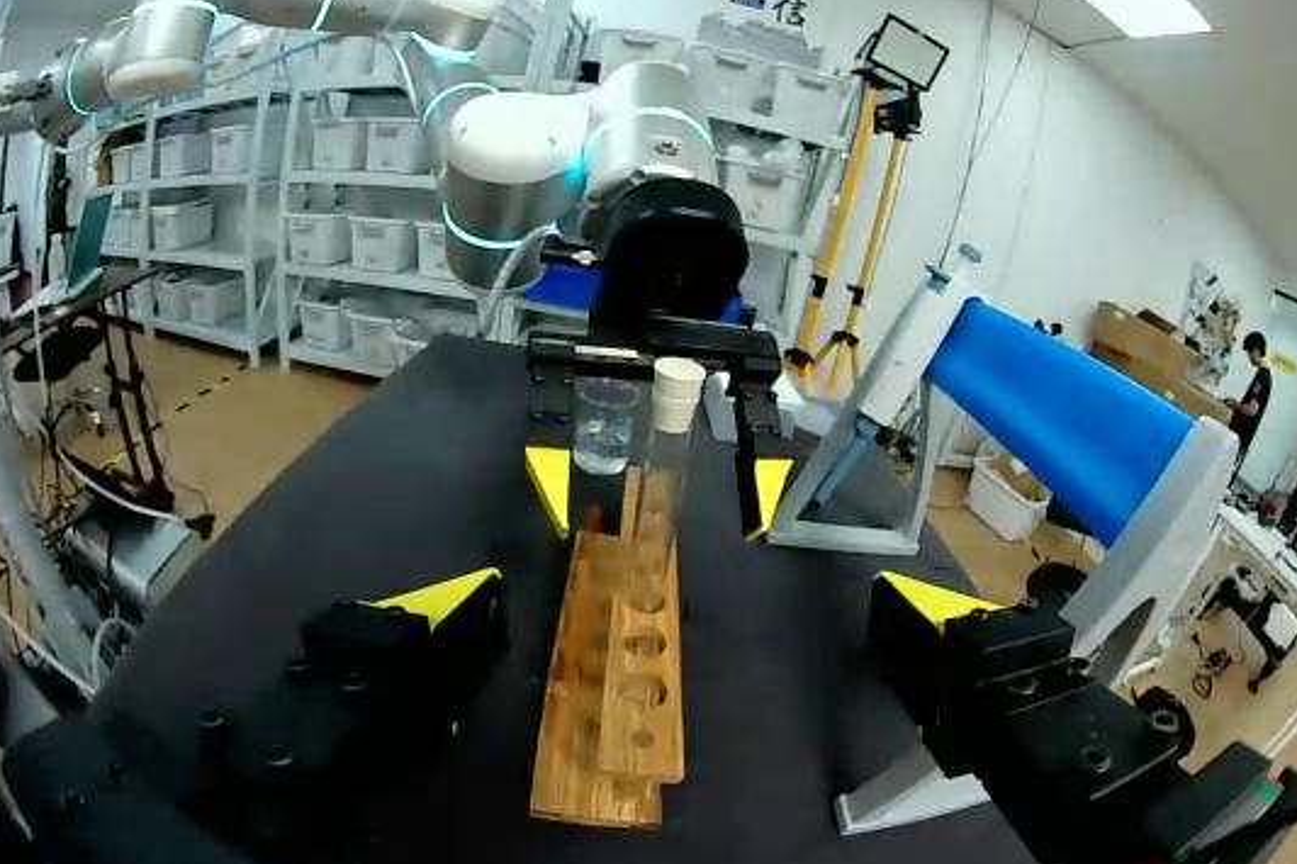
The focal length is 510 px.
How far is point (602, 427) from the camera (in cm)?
49.4
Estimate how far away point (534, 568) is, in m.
0.374
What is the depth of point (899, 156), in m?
1.822
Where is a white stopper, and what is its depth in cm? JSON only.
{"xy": [677, 376], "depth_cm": 20.4}
